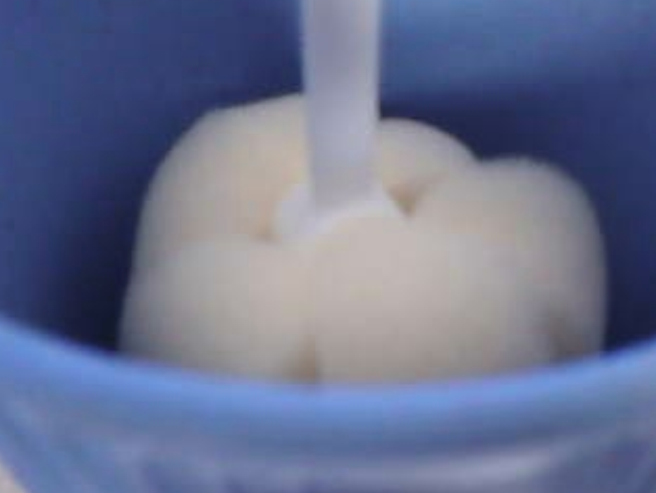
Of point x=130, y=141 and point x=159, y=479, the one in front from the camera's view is point x=159, y=479.
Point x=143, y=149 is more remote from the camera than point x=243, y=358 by 2.1 centimeters.
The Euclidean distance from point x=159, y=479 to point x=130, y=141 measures 5.9 centimeters.
